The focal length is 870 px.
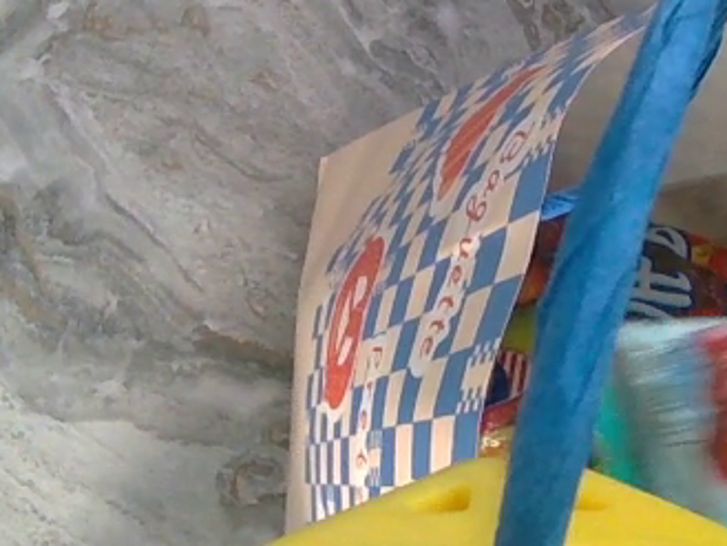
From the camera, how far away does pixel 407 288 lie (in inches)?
7.63

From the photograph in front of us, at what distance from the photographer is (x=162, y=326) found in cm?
39.2

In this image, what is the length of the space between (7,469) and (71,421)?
2.7 centimetres

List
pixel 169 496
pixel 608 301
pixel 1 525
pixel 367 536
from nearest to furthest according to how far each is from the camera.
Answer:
pixel 608 301
pixel 367 536
pixel 1 525
pixel 169 496

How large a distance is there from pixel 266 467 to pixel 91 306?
0.331ft

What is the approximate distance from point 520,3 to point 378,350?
1.180 feet

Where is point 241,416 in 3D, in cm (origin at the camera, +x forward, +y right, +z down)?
(39.7, -5.1, 6.1)

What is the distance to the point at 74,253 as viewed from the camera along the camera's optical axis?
1.262 feet

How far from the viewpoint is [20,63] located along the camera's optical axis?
0.390 m

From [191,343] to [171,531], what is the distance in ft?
0.249

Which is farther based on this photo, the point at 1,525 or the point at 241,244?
the point at 241,244

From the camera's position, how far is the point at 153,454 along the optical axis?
382mm

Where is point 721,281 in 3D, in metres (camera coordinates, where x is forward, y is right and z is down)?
(0.327, 0.140, 0.004)

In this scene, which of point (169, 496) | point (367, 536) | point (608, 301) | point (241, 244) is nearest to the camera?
point (608, 301)

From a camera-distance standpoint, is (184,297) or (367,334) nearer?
(367,334)

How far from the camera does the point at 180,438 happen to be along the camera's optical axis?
1.267 ft

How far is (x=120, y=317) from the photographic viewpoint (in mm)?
386

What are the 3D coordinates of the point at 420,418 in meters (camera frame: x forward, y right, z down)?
(0.164, 0.011, 0.027)

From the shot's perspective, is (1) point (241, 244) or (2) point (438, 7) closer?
(1) point (241, 244)

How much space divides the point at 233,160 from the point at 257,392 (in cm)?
10.8

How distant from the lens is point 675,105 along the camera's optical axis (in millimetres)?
49

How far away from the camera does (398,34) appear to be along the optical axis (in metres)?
0.465
